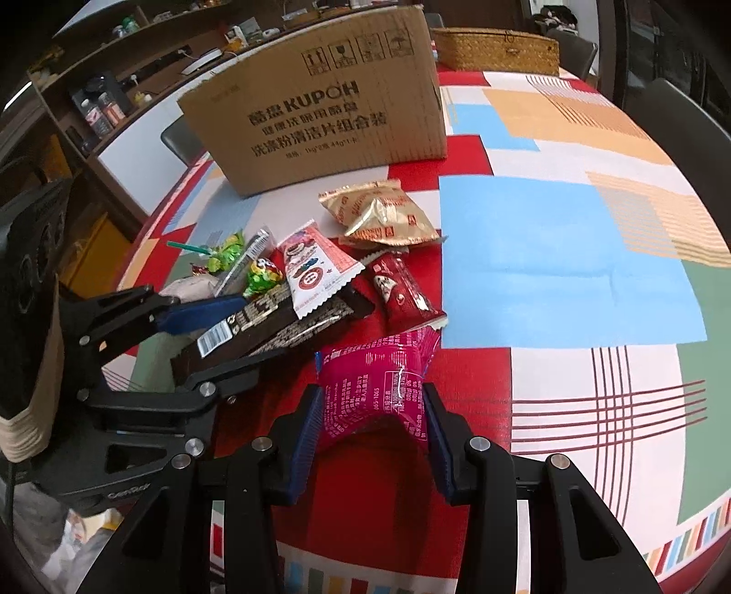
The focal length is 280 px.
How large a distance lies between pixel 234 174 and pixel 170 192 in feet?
1.017

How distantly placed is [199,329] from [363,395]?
0.374ft

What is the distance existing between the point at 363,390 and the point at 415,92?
216 mm

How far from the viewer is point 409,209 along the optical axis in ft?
0.557

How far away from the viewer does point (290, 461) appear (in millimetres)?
71

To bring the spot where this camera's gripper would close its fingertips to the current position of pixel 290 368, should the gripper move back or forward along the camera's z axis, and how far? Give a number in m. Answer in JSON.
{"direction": "forward", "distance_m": 0.037}

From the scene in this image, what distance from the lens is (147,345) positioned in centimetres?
22.3

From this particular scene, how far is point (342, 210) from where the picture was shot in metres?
0.184

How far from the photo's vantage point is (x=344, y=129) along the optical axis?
0.207m

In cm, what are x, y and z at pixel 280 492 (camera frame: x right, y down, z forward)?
(-2.4, 4.8, 6.2)

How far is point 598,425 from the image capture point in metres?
0.103

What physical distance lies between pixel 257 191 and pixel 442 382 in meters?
0.276

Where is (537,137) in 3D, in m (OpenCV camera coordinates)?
(0.184, -0.193, 0.221)

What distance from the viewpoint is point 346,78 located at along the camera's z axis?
0.526 ft

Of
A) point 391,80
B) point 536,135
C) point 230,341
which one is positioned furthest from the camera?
point 536,135

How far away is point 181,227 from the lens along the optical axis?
0.315 m

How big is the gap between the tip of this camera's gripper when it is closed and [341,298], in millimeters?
49

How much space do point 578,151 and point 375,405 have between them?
319 millimetres

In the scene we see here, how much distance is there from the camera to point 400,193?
0.180m

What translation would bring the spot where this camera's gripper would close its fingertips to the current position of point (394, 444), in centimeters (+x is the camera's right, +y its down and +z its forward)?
(1.1, 2.9, 0.2)

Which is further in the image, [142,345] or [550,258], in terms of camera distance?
[142,345]

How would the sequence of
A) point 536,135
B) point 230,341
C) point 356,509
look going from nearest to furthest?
1. point 356,509
2. point 230,341
3. point 536,135

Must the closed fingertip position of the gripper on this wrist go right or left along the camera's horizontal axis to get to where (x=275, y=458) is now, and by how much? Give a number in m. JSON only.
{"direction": "left", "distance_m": 0.029}

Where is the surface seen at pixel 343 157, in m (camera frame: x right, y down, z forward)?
(-0.024, -0.148, 0.236)

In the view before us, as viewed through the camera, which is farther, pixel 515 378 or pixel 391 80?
pixel 391 80

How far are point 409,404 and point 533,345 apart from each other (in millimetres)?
88

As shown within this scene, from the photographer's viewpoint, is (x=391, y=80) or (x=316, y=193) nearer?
(x=391, y=80)
